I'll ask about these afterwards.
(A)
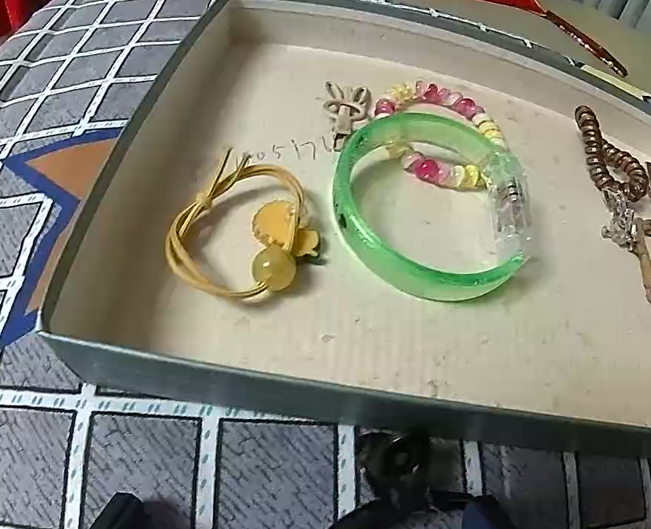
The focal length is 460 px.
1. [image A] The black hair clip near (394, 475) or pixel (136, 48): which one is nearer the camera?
The black hair clip near (394, 475)
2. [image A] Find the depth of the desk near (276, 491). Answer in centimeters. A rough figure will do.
~11 centimeters
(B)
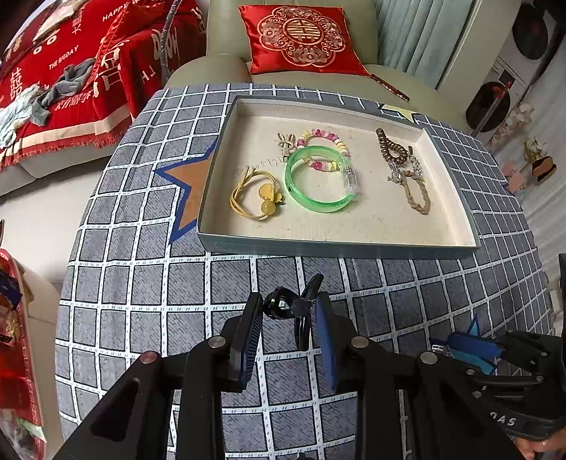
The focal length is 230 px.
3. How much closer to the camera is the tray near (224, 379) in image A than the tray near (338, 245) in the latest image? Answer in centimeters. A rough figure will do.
7 centimeters
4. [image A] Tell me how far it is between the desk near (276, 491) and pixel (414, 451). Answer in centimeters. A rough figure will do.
~4 centimeters
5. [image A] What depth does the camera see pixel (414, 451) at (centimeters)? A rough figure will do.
~12 centimeters
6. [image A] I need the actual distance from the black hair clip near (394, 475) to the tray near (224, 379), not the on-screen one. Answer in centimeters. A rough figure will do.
~5 centimeters
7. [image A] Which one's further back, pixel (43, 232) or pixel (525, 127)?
Pixel (525, 127)
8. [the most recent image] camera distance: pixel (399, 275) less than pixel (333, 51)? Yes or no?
Yes
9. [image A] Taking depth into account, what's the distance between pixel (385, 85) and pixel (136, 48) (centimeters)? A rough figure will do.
~15 centimeters
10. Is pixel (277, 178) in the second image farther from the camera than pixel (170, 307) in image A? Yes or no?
Yes
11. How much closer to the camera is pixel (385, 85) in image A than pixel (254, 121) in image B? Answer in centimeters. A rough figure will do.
6 centimeters
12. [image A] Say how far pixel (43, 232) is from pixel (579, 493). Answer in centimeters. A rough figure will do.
~22 centimeters
